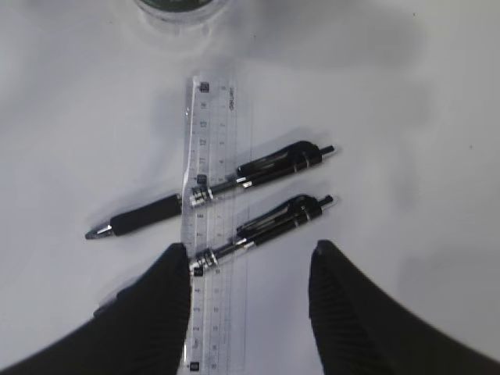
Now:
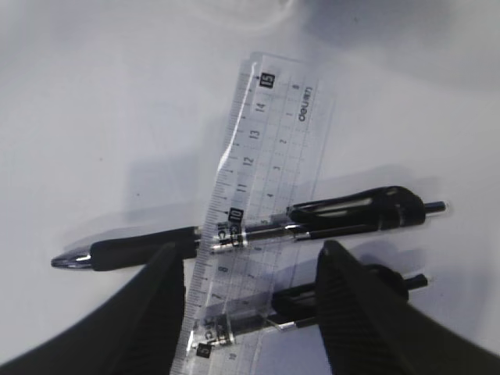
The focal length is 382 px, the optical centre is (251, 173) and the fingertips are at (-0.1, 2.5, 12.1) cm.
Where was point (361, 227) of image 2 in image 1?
[284, 171]
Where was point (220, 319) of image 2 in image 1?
[206, 251]
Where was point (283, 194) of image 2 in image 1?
[230, 160]
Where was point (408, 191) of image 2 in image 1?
[309, 143]
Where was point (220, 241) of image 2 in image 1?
[195, 198]
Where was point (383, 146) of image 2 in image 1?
[289, 116]
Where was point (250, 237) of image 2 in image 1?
[214, 192]
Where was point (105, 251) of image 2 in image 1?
[120, 220]
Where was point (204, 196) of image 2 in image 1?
[178, 171]
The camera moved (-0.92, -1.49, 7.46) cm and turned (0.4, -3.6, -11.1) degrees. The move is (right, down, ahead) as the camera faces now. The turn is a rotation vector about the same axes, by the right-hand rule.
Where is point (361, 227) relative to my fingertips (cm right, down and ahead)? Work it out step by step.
In image 1: (284, 171)
Lens distortion: small
With the camera's turn undone = (284, 171) rotated by (-0.4, 3.6, 11.1) degrees = (308, 182)
Disparity in x = 308 − 361 = -53 px
Pixels from centre = 308 − 251 = 57 px
Depth = (focal length × move right − pixels from centre × move ahead) ÷ disparity = (382 × (-0.92) − 57 × 7.46) ÷ (-53) = (-351.44 − 425.22) ÷ (-53) = -776.66 ÷ (-53) = 14.7 cm
Right of the camera = (x − centre x) × depth ÷ focal length = (361 − 251) × 14.7 ÷ 382 = 4.2 cm
Down from the camera = (y − centre y) × depth ÷ focal length = (227 − 173) × 14.7 ÷ 382 = 2.1 cm
Offset = (right, down, depth) − fingertips = (4.2, 2.1, 14.7) − (-0.1, 2.5, 12.1) = (4.3, -0.4, 2.6) cm
Between the fingers? no
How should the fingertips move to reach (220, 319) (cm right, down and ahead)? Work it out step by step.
In image 1: (206, 251)
Lens distortion: small
With the camera's turn undone = (206, 251) rotated by (-0.4, 3.6, 11.1) degrees = (216, 245)
Disparity in y = 245 − 319 = -74 px
Pixels from centre = 245 − 173 = 72 px
Depth = (focal length × move down − pixels from centre × move ahead) ÷ disparity = (382 × (-1.49) − 72 × 7.46) ÷ (-74) = (-569.18 − 537.12) ÷ (-74) = -1106.3 ÷ (-74) = 14.9 cm
Right of the camera = (x − centre x) × depth ÷ focal length = (220 − 251) × 14.9 ÷ 382 = -1.2 cm
Down from the camera = (y − centre y) × depth ÷ focal length = (319 − 173) × 14.9 ÷ 382 = 5.7 cm
Offset = (right, down, depth) − fingertips = (-1.2, 5.7, 14.9) − (-0.1, 2.5, 12.1) = (-1.1, 3.2, 2.8) cm
Between the fingers? no
